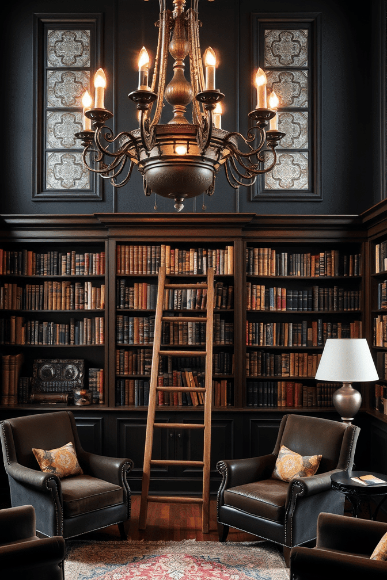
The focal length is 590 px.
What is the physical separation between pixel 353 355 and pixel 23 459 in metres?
2.44

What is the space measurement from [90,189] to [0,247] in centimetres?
101

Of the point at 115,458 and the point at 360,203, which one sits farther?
the point at 360,203

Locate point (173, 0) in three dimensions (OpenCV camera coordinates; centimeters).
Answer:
(-9, -132, 274)

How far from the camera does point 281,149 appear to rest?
567 cm

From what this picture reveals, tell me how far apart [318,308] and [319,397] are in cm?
82

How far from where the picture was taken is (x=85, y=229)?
5.41 m

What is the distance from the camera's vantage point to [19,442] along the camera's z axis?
13.7 ft

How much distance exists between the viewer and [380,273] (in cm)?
512

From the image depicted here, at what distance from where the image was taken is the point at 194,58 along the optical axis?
2.78 meters

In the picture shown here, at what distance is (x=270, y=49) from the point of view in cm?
573

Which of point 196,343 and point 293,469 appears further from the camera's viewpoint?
point 196,343

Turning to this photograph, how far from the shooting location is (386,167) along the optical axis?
5.29m

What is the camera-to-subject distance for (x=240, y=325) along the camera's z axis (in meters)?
5.30

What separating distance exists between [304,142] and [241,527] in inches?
140

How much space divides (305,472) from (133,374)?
1.88 metres

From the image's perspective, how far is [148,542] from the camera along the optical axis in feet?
13.4

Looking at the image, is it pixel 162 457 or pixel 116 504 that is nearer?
pixel 116 504

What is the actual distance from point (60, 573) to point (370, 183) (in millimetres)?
4397

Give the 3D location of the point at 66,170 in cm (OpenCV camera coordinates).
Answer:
(-121, -114, 563)

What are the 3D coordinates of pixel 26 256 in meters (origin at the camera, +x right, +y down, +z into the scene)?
(-1.56, -0.31, 5.46)
